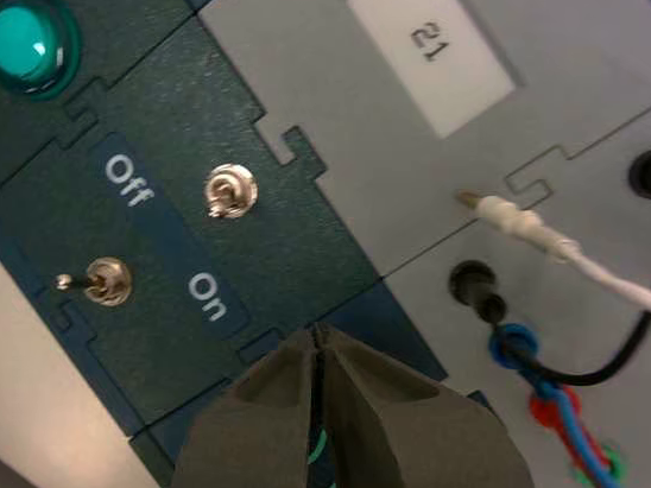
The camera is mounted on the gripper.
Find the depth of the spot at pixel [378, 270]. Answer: About 16 cm
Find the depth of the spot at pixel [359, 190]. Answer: About 16 cm
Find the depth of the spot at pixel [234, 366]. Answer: About 17 cm
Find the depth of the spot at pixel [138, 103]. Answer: About 16 cm
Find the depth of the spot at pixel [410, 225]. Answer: About 16 cm
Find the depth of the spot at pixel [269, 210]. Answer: About 16 cm
